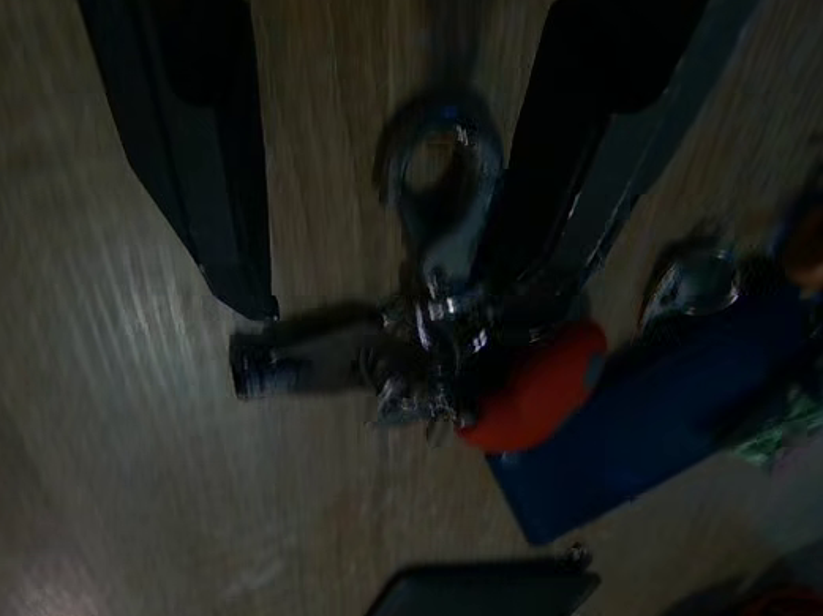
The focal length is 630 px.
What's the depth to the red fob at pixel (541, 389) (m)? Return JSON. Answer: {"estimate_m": 0.156}
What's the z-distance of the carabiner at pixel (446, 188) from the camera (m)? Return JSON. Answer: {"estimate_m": 0.134}
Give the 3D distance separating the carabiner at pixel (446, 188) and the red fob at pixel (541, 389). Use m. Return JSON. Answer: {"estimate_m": 0.056}
